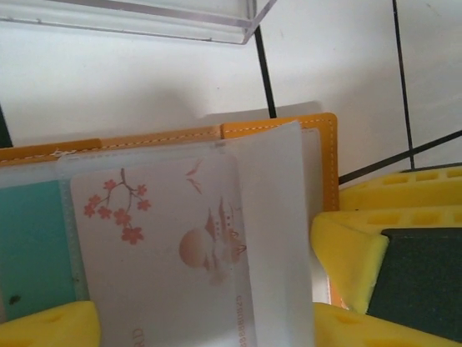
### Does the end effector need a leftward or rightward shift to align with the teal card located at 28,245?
left

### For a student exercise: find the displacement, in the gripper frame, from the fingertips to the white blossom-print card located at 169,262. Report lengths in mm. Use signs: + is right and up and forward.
[-9, 9, 14]

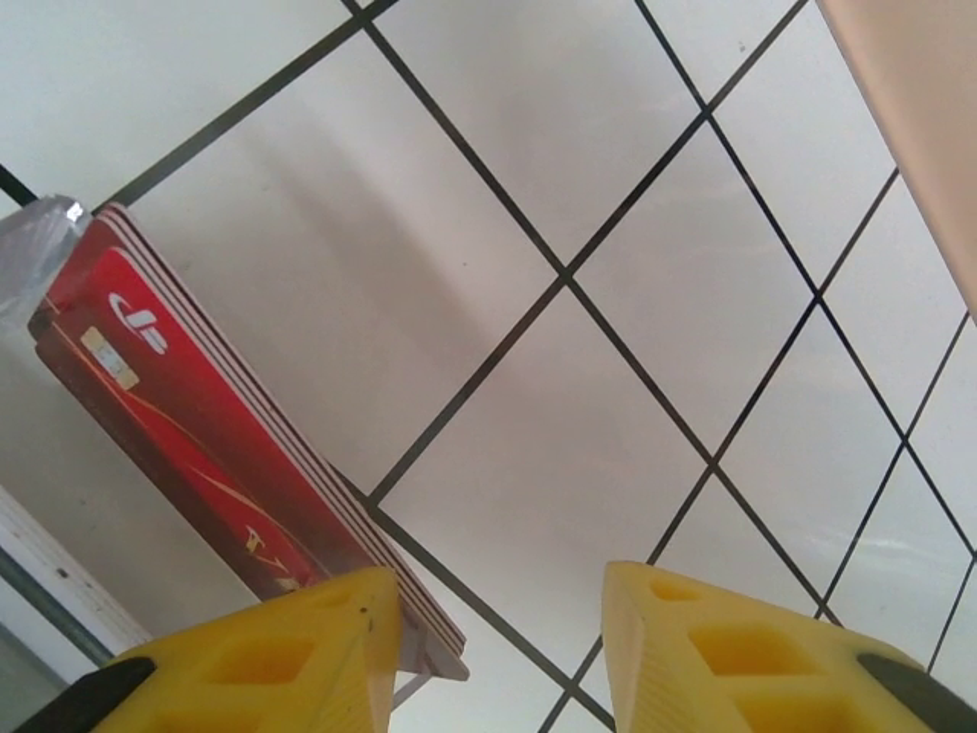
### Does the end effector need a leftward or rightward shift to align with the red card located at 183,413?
left

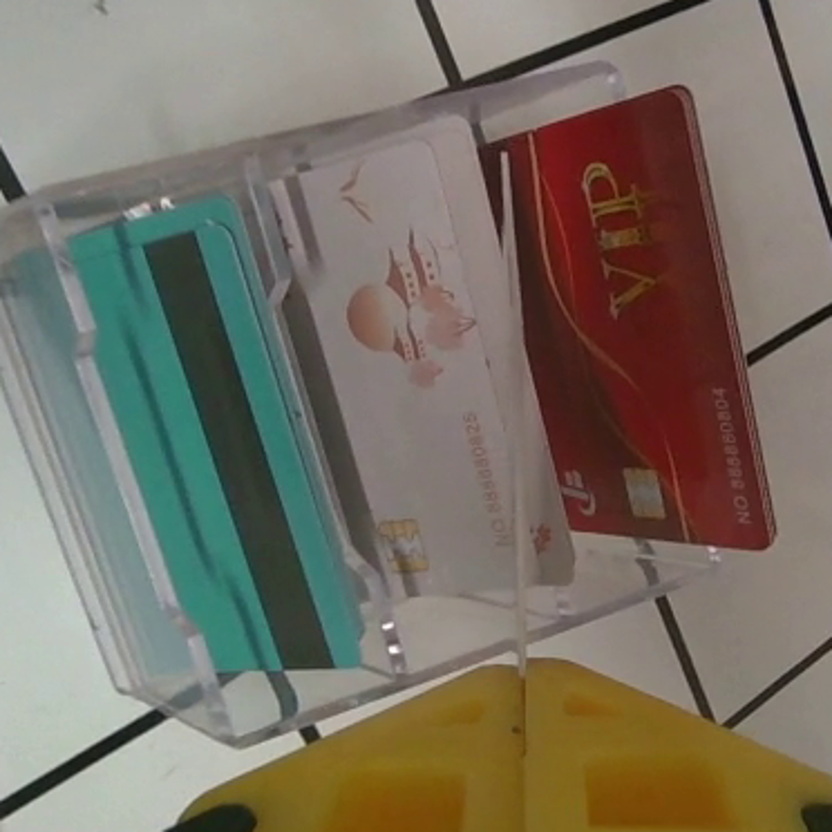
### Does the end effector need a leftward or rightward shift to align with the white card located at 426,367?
left

